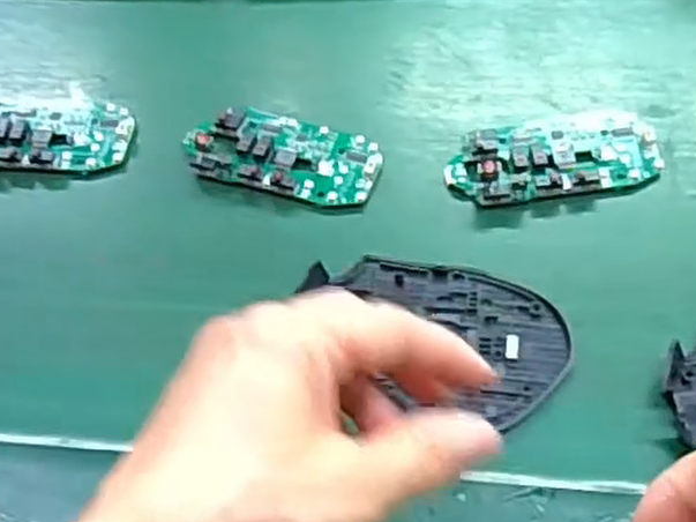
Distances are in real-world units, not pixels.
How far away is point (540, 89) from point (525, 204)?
0.074m

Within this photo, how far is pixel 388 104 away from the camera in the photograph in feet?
1.435

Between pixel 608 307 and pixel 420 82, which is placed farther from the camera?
pixel 420 82

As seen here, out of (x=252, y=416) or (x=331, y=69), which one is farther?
(x=331, y=69)

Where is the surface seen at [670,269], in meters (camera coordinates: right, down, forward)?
(0.139, 0.004, 0.378)

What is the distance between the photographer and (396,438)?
240 mm

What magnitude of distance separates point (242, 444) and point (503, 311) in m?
0.186

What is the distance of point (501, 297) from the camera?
14.69 inches

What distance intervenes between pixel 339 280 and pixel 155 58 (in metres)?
0.182

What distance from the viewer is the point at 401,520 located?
0.316m

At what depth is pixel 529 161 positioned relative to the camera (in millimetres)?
407

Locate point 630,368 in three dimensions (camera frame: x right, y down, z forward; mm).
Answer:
(113, 43, 349)

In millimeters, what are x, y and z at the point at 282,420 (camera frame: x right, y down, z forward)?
(-16, 39, 214)

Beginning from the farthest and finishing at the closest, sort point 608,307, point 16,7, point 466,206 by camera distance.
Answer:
point 16,7, point 466,206, point 608,307

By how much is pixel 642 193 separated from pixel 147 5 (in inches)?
11.69

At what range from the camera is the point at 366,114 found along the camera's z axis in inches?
17.09

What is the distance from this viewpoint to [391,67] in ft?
1.482

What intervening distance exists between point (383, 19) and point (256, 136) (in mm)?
110

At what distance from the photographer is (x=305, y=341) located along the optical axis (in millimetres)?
232

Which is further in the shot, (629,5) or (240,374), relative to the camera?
(629,5)

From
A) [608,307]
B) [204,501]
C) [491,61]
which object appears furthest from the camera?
[491,61]

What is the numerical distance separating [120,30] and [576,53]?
251 millimetres

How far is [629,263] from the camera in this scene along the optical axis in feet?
1.253
